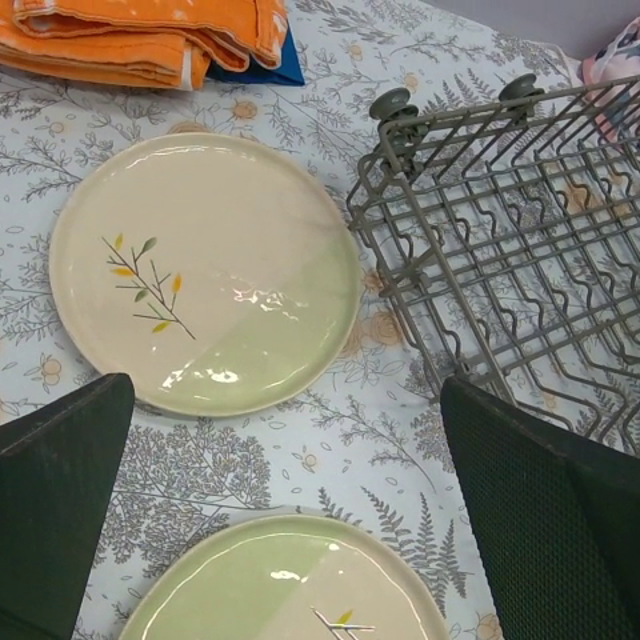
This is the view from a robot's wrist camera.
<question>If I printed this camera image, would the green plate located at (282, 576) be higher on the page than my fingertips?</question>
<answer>no</answer>
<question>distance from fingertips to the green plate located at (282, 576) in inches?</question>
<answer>8.2 inches</answer>
